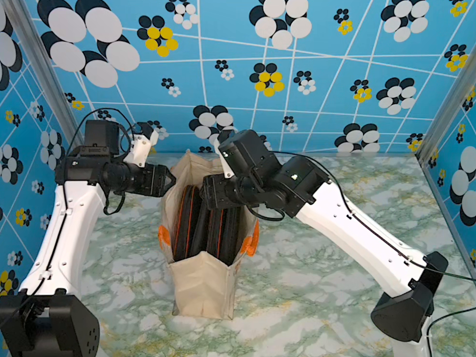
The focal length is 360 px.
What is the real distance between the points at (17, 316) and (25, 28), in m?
0.771
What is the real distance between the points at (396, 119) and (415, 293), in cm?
83.0
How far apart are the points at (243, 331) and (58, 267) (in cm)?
53.3
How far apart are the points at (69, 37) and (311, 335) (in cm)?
98.2
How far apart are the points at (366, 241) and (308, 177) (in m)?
0.120
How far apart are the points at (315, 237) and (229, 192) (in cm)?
46.9
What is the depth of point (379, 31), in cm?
93.6
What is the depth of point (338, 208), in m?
0.506
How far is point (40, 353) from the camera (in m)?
0.457
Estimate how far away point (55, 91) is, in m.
1.039
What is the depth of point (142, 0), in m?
0.881
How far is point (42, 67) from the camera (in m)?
0.972
